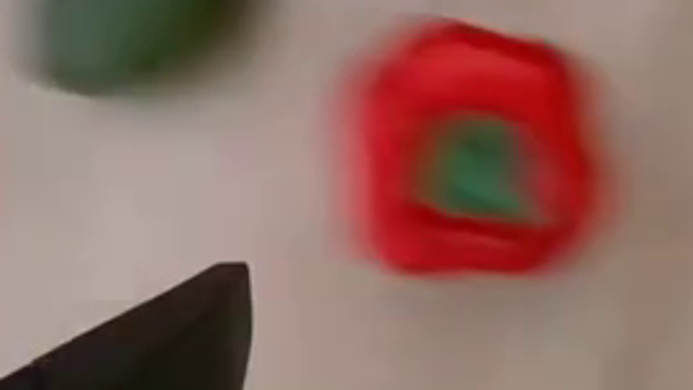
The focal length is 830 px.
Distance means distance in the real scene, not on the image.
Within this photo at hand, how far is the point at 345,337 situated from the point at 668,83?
144 mm

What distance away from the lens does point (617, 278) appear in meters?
0.285

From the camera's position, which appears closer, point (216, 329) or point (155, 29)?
point (216, 329)

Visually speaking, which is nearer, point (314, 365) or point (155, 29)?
point (155, 29)

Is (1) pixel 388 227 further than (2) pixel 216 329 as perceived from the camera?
Yes

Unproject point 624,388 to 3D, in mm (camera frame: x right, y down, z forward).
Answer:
(98, 68, 285)

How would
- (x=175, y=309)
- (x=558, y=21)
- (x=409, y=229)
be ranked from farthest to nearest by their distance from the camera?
1. (x=558, y=21)
2. (x=409, y=229)
3. (x=175, y=309)

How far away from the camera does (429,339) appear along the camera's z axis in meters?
0.290

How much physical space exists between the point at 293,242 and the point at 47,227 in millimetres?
85

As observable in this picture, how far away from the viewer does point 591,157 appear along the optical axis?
21.6cm

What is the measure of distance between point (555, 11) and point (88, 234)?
0.180 meters

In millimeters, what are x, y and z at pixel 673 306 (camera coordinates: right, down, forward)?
(115, 39, 283)

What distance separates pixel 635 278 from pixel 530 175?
95 mm

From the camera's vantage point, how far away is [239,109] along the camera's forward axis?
0.294 meters

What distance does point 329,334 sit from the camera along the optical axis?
293 millimetres

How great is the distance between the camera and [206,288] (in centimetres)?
9.7

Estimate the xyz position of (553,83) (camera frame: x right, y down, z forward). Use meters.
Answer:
(0.054, -0.029, 0.213)

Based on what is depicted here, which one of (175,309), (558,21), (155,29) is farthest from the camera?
(558,21)

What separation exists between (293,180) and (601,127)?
10.9cm

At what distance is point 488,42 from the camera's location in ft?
0.709

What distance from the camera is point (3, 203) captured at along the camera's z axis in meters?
0.300

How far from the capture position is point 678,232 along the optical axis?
0.283 metres

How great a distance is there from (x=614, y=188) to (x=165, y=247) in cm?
15.8
